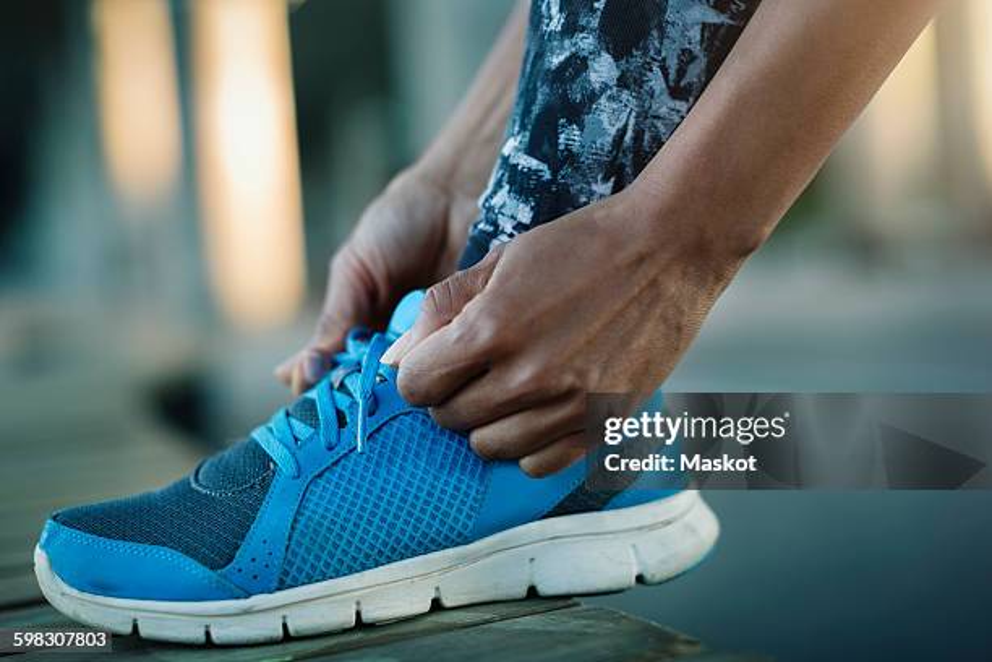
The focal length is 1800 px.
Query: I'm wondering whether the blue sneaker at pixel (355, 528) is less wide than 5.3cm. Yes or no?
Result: no
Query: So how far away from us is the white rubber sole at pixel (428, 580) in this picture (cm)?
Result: 70.8
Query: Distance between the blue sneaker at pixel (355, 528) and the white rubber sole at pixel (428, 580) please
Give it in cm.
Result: 3.5
